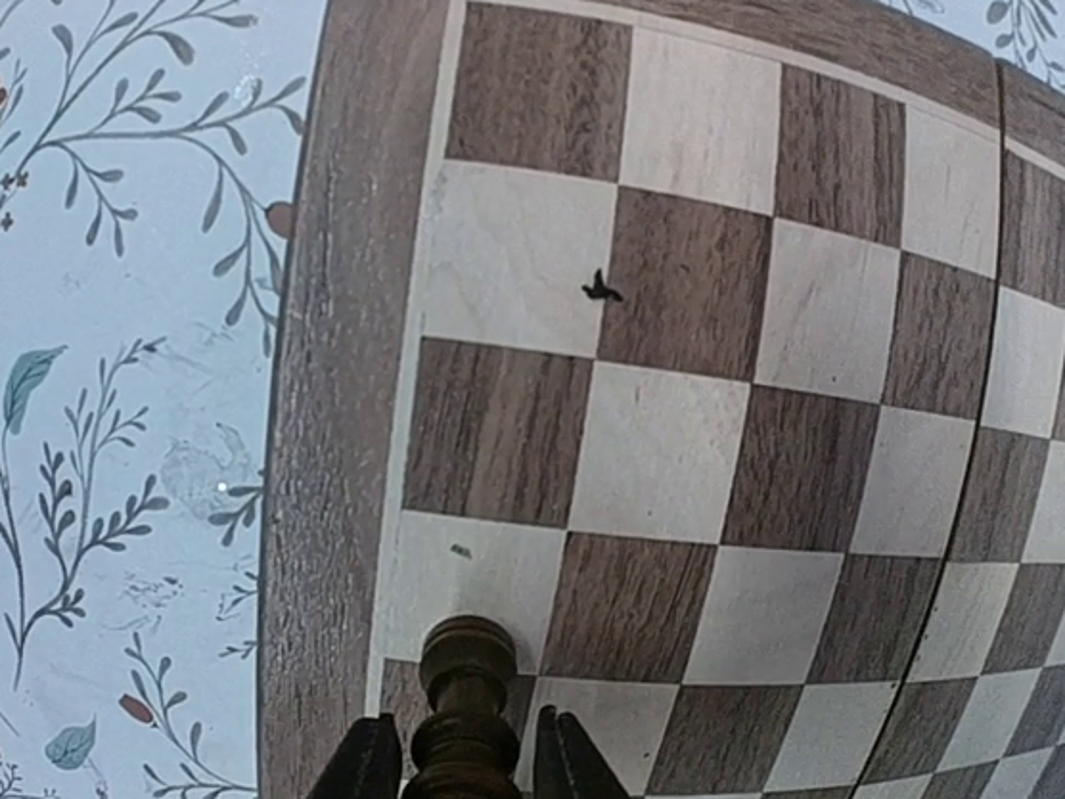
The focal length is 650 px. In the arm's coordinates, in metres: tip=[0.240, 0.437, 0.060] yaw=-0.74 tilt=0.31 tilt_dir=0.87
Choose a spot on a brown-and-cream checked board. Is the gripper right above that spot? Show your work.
Brown-and-cream checked board: pixel (702, 393)
Spot straight below the gripper: (464, 663)
Error right in the image ≈ 0.043 m
Error up in the image ≈ 0.051 m
Image right, in the arm's axes = (cos(yaw), sin(yaw)) = (cos(-0.74), sin(-0.74)) = (0.738, -0.674)
Image up, in the arm's axes = (-sin(yaw), cos(yaw)) = (0.674, 0.738)
Move = error right × image right + error up × image up = 0.043 × (0.738, -0.674) + 0.051 × (0.674, 0.738) = (0.066, 0.009) m
New position = tip + move = (0.240, 0.437) + (0.066, 0.009) = (0.306, 0.446) m
Distance to move = √(0.066² + 0.009²) = 0.067 m
Lined up (within 0.02 m)? 0.067 ≥ 0.02, so no
